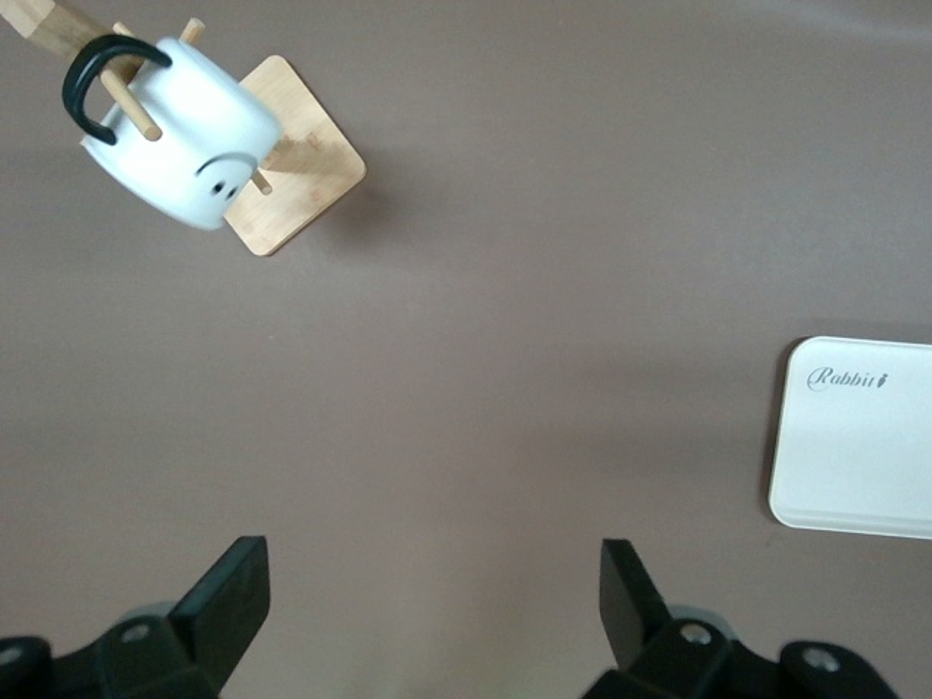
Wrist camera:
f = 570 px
Before grasping the black handle, what lateral and vertical alignment move is needed? Use centimeters. Round it. Use a full sentence. To center the black handle on the tool axis, the gripper moves 19 cm left and 22 cm up.
